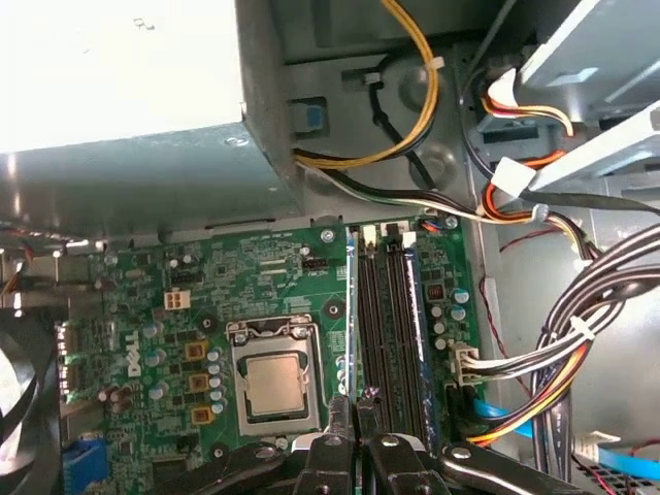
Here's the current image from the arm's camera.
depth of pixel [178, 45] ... 10 centimeters
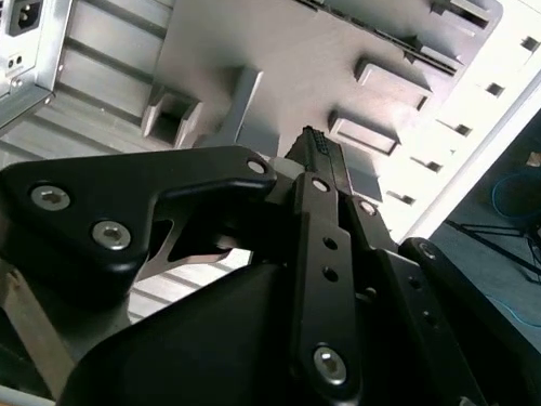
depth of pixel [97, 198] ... 8 centimeters
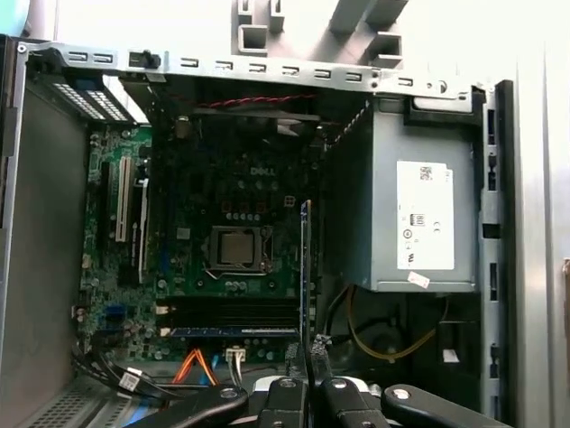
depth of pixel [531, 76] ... 46 centimeters
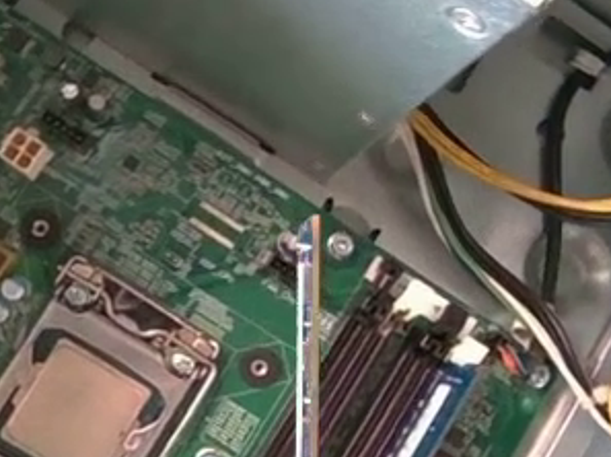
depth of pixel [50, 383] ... 22 centimeters
